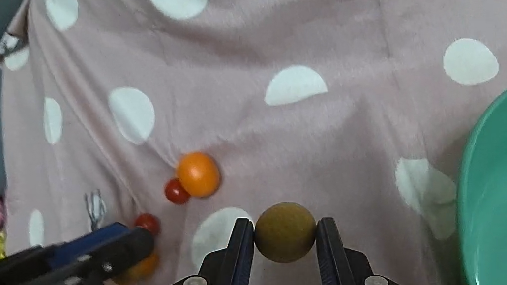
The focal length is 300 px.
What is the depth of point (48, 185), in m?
0.351
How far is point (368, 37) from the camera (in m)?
0.309
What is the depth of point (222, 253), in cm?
9.6
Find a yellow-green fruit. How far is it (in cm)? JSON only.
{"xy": [286, 225], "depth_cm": 11.6}
